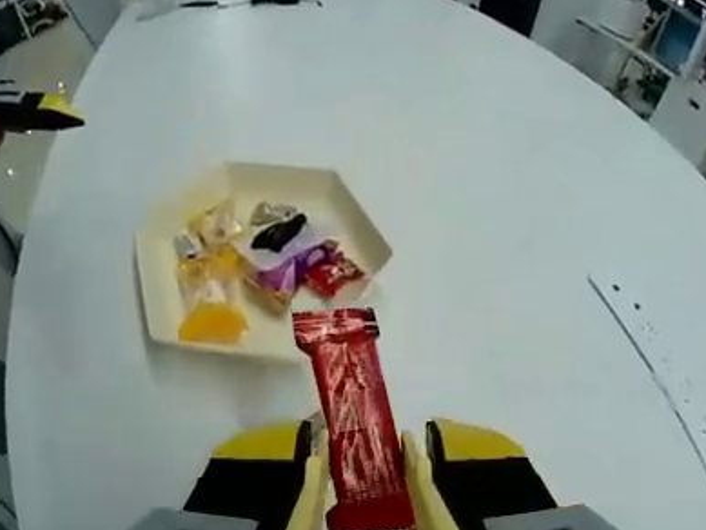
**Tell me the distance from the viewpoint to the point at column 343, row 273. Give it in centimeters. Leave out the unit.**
31

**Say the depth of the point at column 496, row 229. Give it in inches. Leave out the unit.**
15

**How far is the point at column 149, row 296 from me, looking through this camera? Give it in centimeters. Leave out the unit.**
27

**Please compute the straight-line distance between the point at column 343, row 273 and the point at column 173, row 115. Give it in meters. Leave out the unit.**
0.37

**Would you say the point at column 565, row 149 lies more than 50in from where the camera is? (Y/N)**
N

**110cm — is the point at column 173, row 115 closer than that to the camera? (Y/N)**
Y

